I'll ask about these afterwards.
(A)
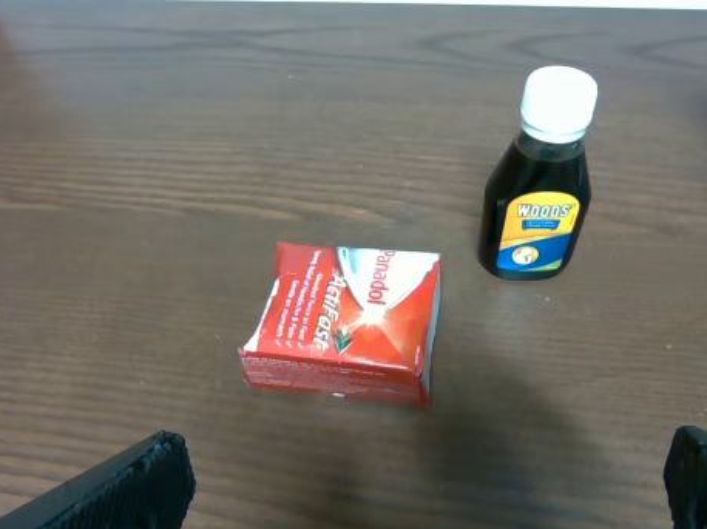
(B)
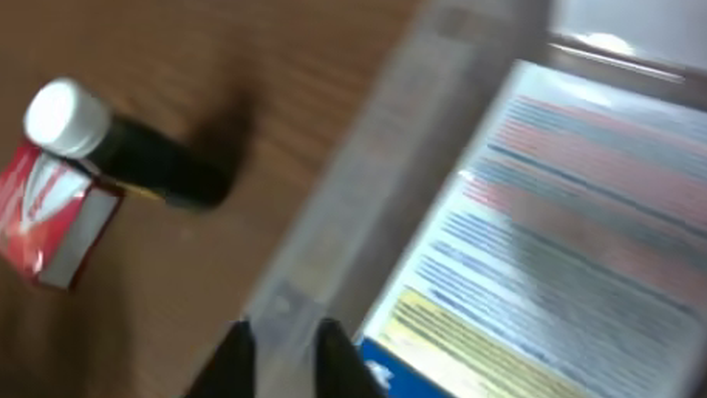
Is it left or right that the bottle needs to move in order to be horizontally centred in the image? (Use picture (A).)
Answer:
left
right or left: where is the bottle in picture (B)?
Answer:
left
